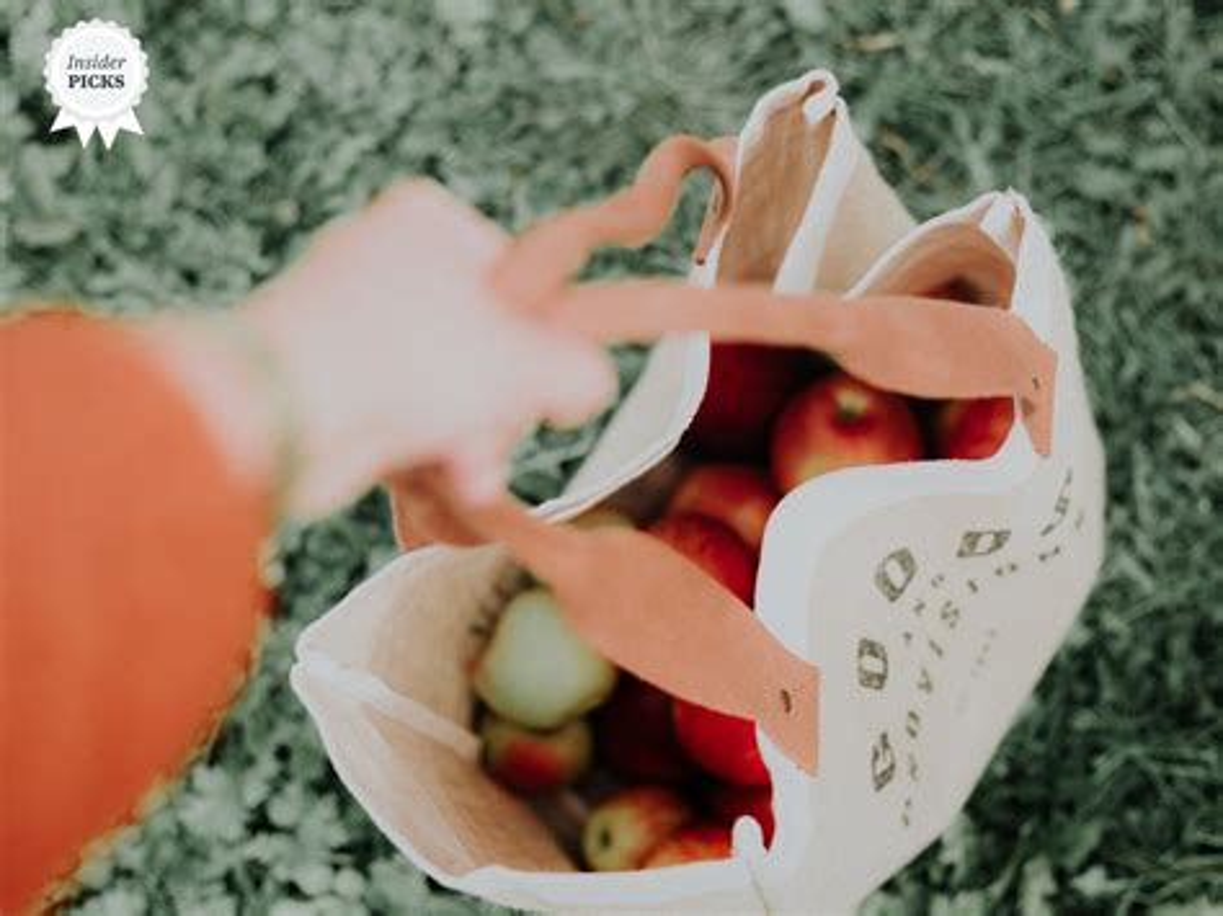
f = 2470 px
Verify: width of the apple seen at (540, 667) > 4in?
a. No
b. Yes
a

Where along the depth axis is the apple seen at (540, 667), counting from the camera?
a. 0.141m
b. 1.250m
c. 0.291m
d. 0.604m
b

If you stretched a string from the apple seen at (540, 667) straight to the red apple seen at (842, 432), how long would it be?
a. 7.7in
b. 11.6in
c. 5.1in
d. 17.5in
a

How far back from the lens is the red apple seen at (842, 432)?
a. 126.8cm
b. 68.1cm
a

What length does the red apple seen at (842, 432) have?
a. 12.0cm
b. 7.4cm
b

